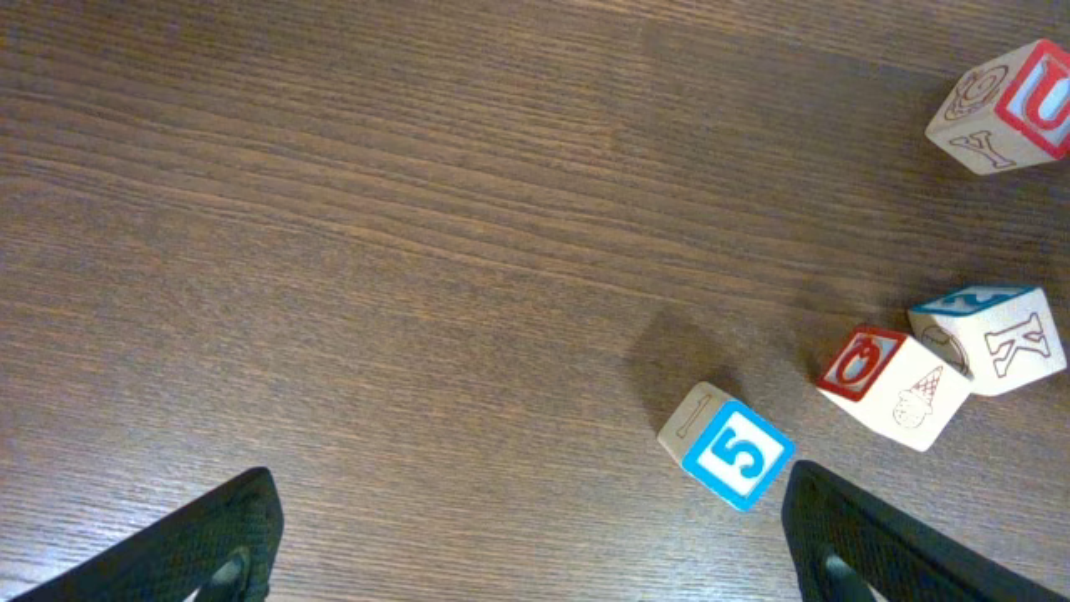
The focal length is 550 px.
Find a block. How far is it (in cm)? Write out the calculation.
Location: (729, 448)
Edges: (677, 410), (772, 481)
Size in the image = sqrt((772 - 677)^2 + (481 - 410)^2) = 119 px
Actual size ≈ 4.0 cm
Depth = focal length * actual size / size in the image = 550 * 4.0 / 119 = 18.5 cm
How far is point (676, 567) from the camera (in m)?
0.218
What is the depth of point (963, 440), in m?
0.220
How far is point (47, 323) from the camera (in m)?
0.203
